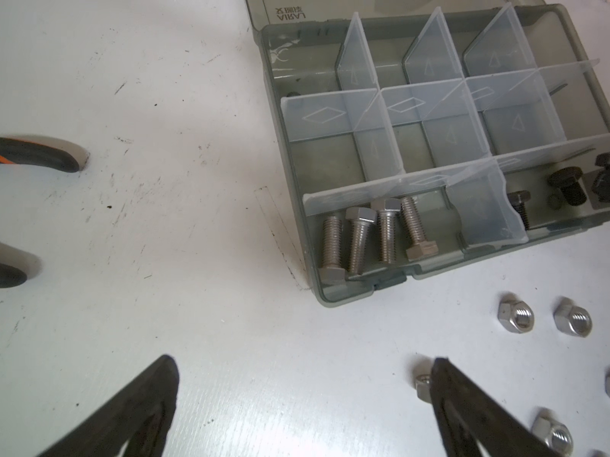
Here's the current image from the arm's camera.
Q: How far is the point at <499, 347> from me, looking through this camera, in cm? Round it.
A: about 22 centimetres
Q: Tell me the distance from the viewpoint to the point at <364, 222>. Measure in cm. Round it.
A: about 20 centimetres
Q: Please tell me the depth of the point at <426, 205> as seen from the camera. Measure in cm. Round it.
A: about 23 centimetres
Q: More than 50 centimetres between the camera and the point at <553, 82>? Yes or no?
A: no
